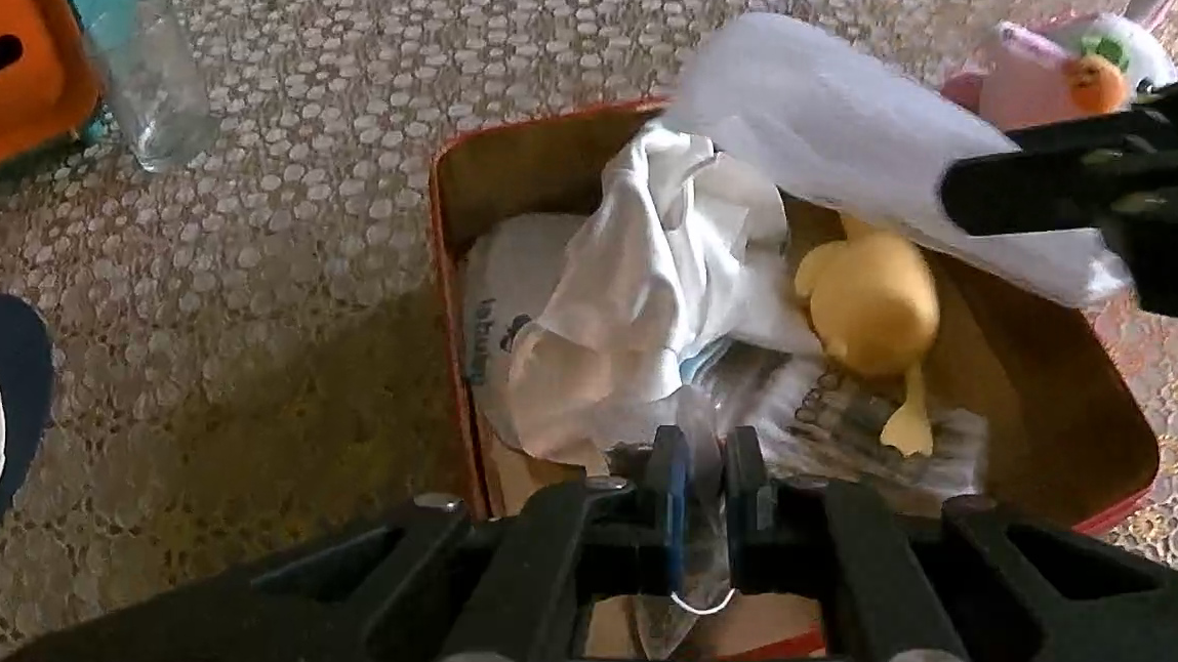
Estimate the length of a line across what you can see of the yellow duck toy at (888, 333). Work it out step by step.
True span ≈ 3.8 cm
Edges: (834, 362), (939, 307)
Apparent span = √((939 − 834)² + (362 − 307)²) = 119 px
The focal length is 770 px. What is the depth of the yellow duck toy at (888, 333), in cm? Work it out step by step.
Distance from the camera = focal length × true span ÷ apparent span = 770 × 3.8 ÷ 119 = 24.6 cm
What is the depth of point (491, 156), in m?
0.261
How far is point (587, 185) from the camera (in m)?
0.288
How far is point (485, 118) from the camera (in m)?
0.354
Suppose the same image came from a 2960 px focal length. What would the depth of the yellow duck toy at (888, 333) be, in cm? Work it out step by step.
Distance from the camera = focal length × true span ÷ apparent span = 2960 × 3.8 ÷ 119 = 94.5 cm
